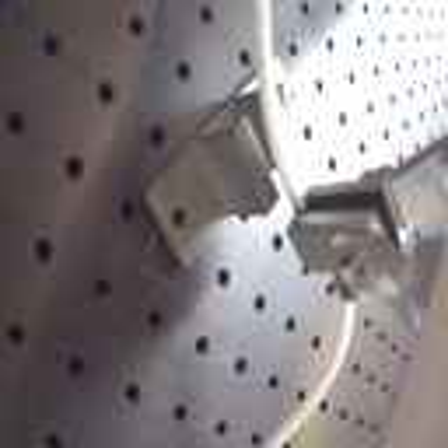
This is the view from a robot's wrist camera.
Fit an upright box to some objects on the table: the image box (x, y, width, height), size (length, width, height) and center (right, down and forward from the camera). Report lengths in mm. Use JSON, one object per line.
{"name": "silver metal bracket", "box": [147, 112, 129, 154], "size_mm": [42, 30, 29], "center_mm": [-4, -10, 142]}

